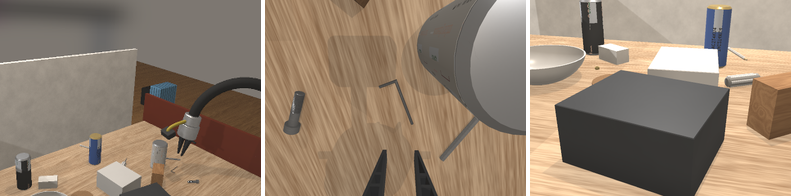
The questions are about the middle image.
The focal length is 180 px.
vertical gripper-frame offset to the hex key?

8 mm up

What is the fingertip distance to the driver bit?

101 mm

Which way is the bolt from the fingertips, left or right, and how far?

109 mm to the left

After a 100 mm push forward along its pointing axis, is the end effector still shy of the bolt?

No

